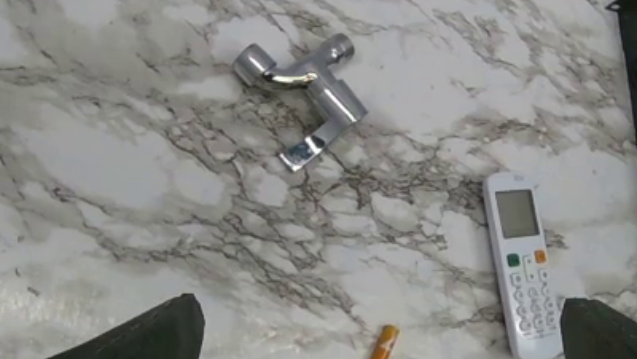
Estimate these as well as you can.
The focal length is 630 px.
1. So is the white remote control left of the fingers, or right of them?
right
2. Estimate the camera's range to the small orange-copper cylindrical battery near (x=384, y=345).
about 41.4 centimetres
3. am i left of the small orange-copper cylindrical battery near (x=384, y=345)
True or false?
false
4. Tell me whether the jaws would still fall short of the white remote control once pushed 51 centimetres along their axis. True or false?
false
